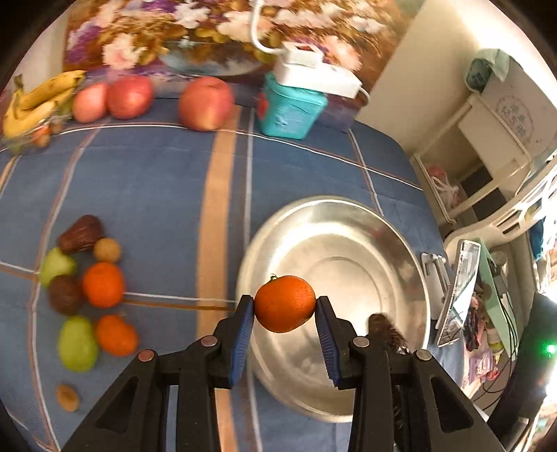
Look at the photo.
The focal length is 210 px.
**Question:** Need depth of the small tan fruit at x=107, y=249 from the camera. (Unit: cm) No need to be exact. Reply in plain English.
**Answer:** Approximately 14 centimetres.

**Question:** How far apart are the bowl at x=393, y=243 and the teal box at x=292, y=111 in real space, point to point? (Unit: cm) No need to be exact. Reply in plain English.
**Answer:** Best guess: 22 centimetres.

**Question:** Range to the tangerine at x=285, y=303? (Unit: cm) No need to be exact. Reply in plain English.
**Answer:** About 10 centimetres from the camera.

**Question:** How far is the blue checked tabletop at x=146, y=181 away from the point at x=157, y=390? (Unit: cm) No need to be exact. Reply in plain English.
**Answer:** About 21 centimetres, straight-line.

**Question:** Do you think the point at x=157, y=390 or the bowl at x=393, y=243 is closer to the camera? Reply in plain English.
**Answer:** The point at x=157, y=390 is the nearer one.

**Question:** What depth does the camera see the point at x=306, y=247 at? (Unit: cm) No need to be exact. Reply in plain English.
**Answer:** 23 centimetres, roughly.

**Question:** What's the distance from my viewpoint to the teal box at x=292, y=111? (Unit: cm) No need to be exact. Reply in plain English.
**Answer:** The camera is 25 centimetres from the teal box at x=292, y=111.

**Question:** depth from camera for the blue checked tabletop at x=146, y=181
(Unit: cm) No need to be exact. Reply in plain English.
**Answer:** Its depth is about 19 centimetres.

